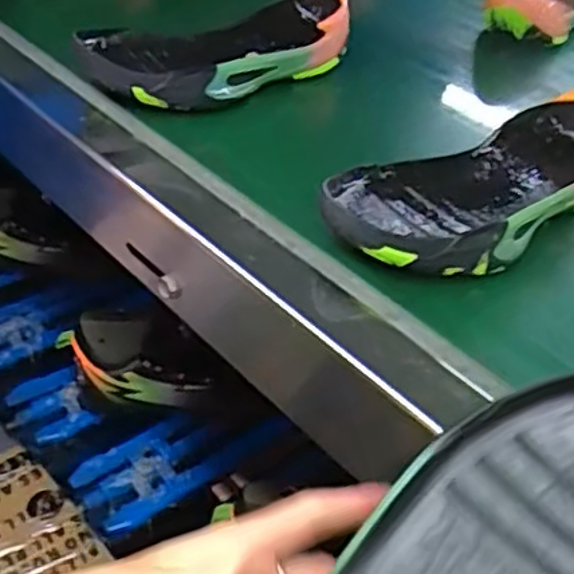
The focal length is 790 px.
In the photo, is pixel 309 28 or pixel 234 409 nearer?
pixel 309 28

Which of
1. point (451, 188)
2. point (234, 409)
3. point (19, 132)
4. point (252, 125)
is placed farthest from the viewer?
point (234, 409)

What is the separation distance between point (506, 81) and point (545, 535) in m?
0.555

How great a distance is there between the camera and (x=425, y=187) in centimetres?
52.2

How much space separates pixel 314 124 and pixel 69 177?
0.273m

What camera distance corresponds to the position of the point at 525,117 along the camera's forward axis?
57.1cm

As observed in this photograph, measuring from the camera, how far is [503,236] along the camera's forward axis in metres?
0.457

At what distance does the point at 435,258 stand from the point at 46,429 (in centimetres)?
57.5

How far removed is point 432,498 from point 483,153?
27.7cm

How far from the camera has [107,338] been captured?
0.830 m

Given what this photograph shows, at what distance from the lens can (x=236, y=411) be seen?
86.5cm

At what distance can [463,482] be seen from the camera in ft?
1.109

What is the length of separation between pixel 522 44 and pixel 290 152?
0.271 metres

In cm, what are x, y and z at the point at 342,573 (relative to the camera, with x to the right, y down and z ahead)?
(2.3, 11.6, 32.5)

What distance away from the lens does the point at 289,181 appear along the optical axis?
65.8cm

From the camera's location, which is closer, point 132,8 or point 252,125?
point 252,125

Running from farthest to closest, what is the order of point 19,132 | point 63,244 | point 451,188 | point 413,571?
point 63,244 > point 19,132 > point 451,188 > point 413,571

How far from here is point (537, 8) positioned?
724mm

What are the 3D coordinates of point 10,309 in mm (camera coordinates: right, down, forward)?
(-350, 28, 1008)

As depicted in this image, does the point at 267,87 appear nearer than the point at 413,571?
No

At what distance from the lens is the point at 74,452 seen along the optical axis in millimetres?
859

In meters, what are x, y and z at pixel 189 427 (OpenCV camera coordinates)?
(-0.106, 0.152, 0.868)

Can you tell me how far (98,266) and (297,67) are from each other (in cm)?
45.8
